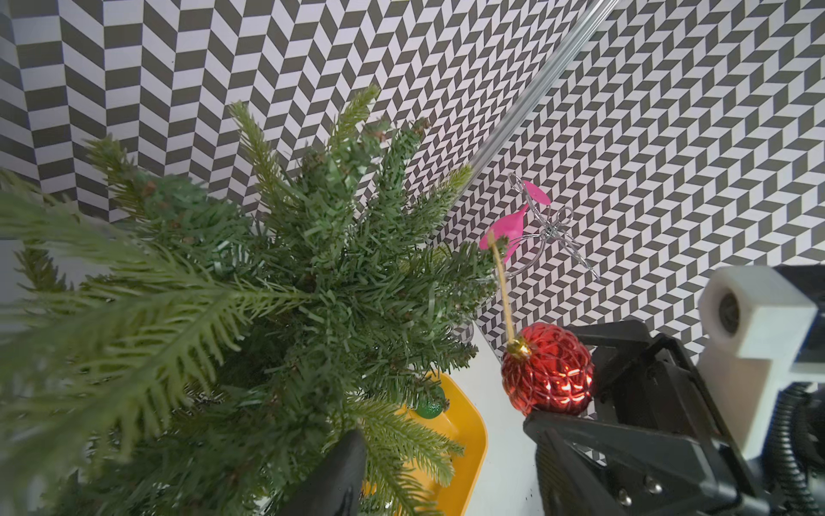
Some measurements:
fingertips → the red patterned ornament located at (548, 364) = 9 centimeters
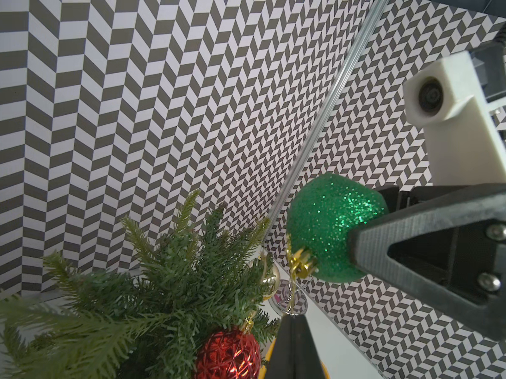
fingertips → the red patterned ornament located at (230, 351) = 9 centimeters
